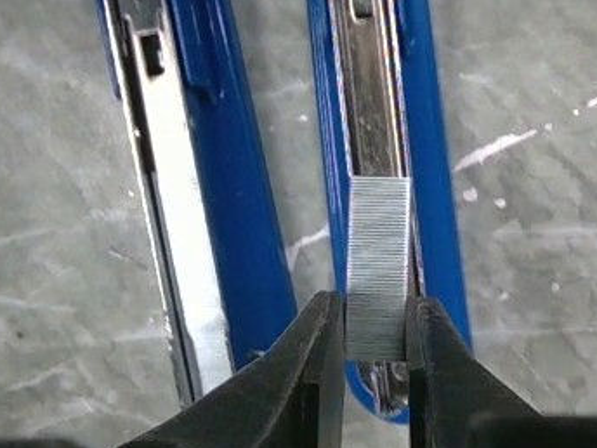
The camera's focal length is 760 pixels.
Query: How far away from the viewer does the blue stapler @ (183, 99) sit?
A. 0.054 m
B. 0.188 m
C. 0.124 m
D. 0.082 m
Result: B
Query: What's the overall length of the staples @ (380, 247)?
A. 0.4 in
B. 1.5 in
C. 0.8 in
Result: B
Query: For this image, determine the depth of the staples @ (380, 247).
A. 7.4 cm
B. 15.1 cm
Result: B
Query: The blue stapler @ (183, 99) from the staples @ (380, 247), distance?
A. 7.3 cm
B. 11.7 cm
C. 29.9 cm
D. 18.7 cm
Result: A
